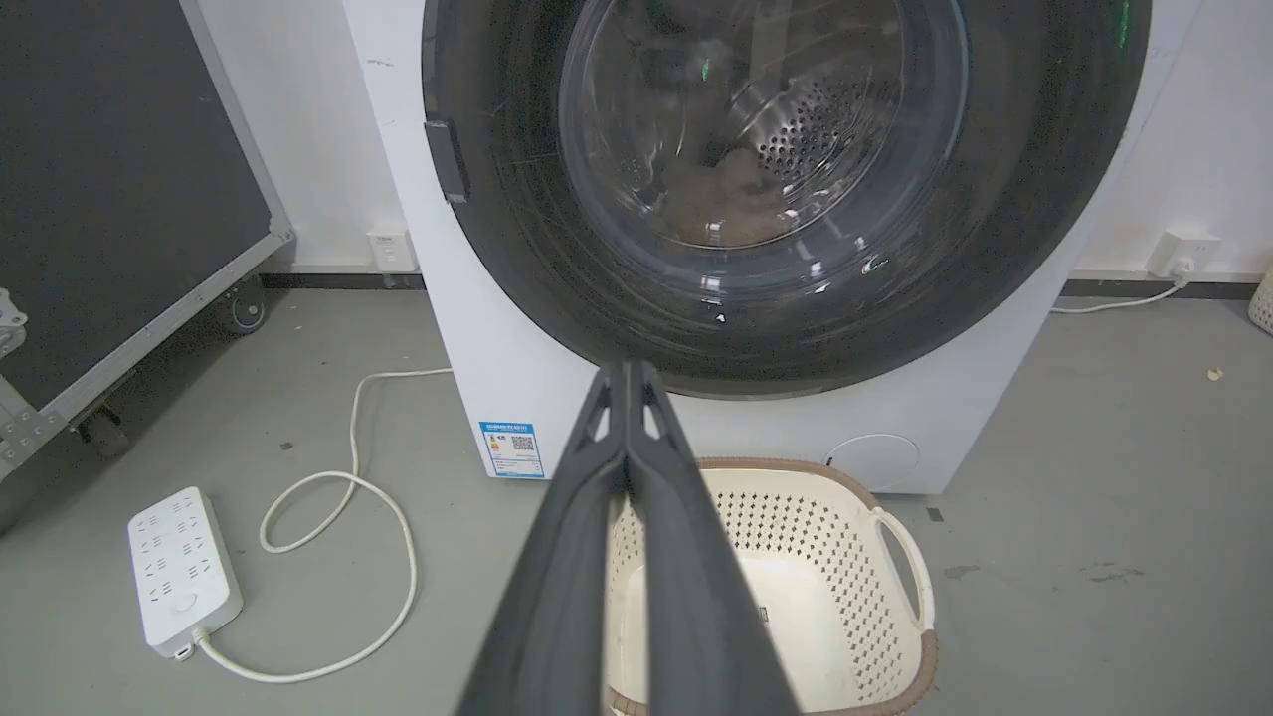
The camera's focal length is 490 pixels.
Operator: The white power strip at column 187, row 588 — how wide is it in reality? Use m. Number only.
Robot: 0.109
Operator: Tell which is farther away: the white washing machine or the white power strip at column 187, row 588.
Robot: white power strip
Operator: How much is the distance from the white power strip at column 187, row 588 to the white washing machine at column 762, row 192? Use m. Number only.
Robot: 0.797
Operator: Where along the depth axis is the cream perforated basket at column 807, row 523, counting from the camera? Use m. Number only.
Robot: 0.564
